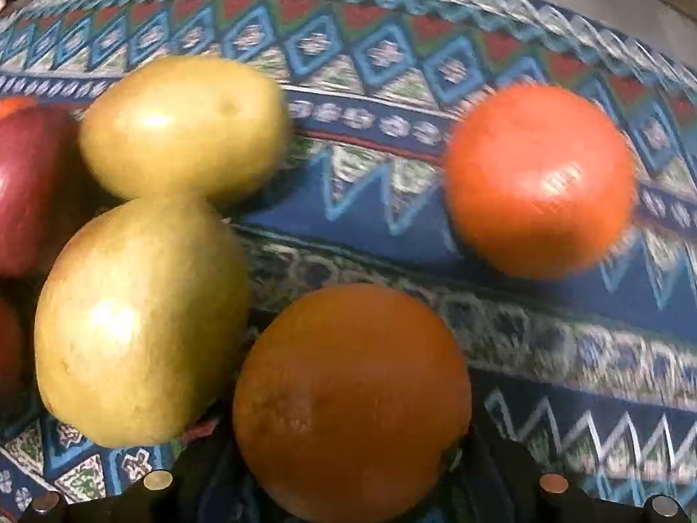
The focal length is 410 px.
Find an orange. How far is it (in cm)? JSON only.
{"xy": [353, 394], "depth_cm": 8.0}
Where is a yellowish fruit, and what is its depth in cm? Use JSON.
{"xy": [145, 296], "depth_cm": 8.5}
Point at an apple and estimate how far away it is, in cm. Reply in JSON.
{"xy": [25, 187], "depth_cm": 10.2}
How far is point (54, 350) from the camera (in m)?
0.082
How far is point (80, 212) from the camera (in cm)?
13.1
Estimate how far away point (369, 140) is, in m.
0.163
